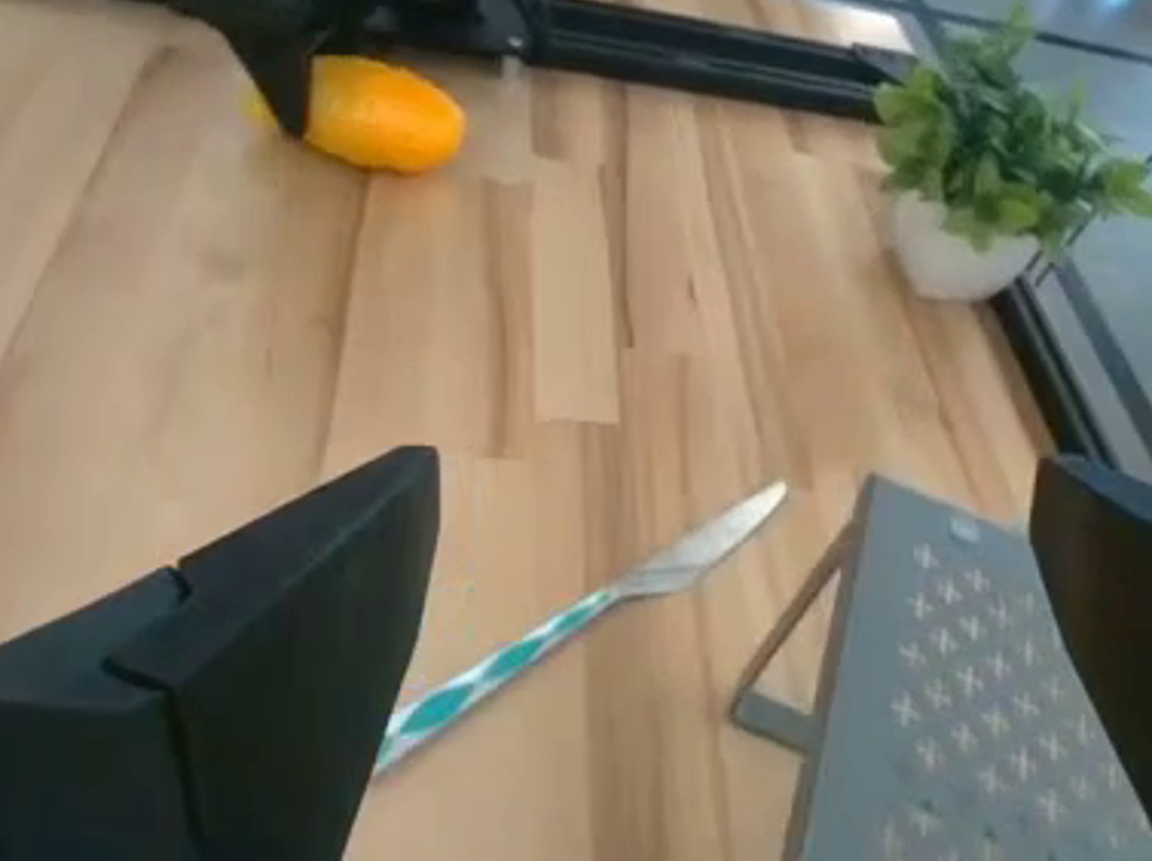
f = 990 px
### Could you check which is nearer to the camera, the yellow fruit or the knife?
knife

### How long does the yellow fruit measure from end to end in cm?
9

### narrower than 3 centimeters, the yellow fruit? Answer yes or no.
No

